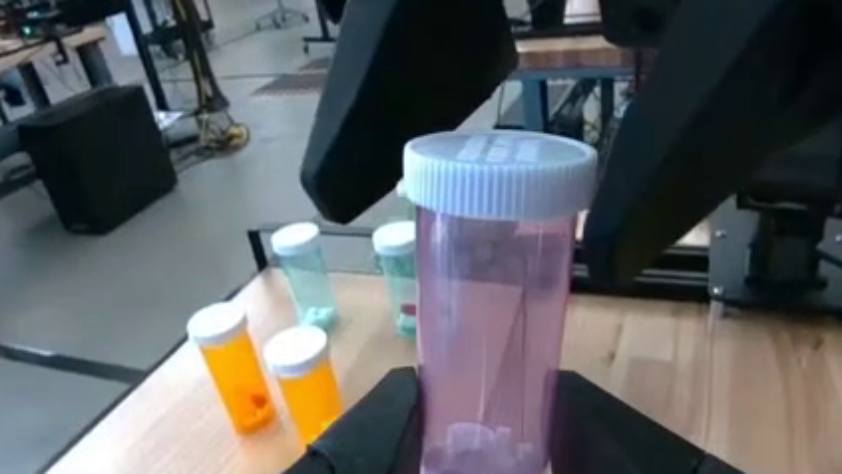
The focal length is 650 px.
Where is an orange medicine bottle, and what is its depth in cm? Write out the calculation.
Pixel: (217, 325)
Endpoints: (211, 305), (249, 431)
Apparent span = sqrt((249 - 211)**2 + (431 - 305)**2) = 132 px
True span ~ 6.4 cm
Depth = focal length * true span / apparent span = 650 * 6.4 / 132 = 31.5 cm
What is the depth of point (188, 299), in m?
2.506
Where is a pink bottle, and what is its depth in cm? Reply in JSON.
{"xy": [500, 184], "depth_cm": 8.0}
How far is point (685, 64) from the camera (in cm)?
9.1
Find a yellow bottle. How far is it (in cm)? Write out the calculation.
Pixel: (297, 351)
Endpoints: (281, 394), (330, 371)
Apparent span = sqrt((330 - 281)**2 + (394 - 371)**2) = 54 px
True span ~ 2.2 cm
Depth = focal length * true span / apparent span = 650 * 2.2 / 54 = 26.5 cm
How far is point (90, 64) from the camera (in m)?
3.620
